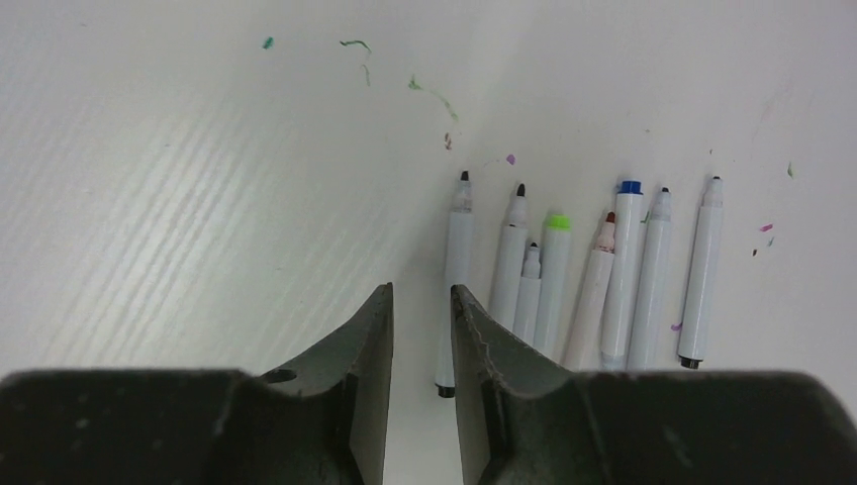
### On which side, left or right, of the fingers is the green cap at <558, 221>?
right

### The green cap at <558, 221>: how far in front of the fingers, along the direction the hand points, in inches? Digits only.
1.5

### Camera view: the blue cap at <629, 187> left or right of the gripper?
right

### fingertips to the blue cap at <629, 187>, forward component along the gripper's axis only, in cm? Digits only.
4.9

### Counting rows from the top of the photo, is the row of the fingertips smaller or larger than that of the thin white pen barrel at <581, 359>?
smaller

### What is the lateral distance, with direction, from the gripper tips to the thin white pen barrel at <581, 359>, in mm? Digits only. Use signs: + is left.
-65

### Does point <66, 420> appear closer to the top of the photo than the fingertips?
no

